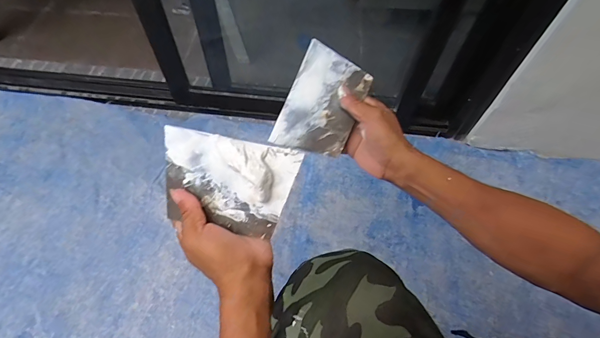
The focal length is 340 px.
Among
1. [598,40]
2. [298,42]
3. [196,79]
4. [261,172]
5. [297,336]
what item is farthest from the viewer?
[298,42]

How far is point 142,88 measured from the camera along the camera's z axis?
964mm

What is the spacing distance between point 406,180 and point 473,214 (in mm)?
93

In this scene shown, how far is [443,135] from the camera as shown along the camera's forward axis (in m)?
0.946

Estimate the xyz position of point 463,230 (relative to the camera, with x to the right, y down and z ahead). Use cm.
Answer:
(21.5, 8.0, 45.2)

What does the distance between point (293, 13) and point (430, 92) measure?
745mm

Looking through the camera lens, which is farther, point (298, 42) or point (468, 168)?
point (298, 42)

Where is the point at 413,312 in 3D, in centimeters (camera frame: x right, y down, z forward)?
(9.4, 11.8, 28.3)

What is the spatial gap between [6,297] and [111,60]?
3.185 feet

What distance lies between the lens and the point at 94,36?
1.366 meters

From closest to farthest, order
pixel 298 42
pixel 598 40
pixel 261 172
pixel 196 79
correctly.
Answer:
pixel 261 172 → pixel 598 40 → pixel 196 79 → pixel 298 42

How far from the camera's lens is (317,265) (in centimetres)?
30.8

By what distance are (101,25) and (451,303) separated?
1576 mm

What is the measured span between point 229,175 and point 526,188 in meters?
0.841

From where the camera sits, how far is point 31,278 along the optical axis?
72.7 centimetres

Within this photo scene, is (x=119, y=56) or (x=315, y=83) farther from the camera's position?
(x=119, y=56)

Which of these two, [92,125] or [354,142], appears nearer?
[354,142]

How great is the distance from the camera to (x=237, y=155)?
1.158 ft

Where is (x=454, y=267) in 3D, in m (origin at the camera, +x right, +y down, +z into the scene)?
(0.340, 0.217, 0.758)

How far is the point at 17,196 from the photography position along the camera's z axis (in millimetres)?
834

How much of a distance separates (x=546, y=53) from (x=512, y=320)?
0.559m

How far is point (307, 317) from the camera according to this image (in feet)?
0.880

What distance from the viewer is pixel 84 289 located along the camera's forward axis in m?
0.717
